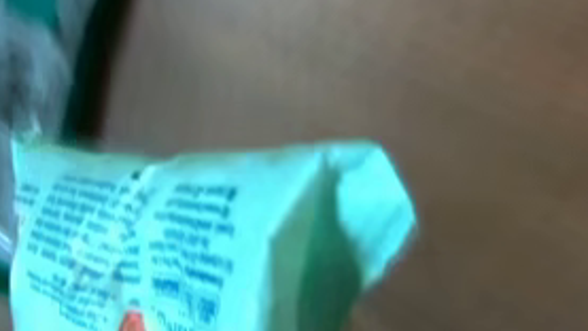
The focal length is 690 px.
Q1. At what distance from the camera does the point at x=245, y=71 appear? (in centimetres) Number only.
A1. 24.4

Q2. From the camera's point of view, which is nearer: the point at x=160, y=200 or the point at x=156, y=90?
A2. point at x=160, y=200

Q3. Find the distance between the point at x=204, y=242 and the camera. (in centimetres) Number only.
A3. 9.7

Q4. Based on this photo, what's the distance between the point at x=525, y=143 and the point at x=204, y=242? (in centimetres) Number only.
A4. 13.6

Q5. what depth is the point at x=440, y=20 at
(in centimetres) Number only.
A5. 21.4

Q6. How far away from the viewer does the point at x=189, y=177 sit? (in centimetres) Number only.
A6. 10.7

Q7. Find the distance between the point at x=525, y=143 and the camera. (in centimetres) Number only.
A7. 20.6

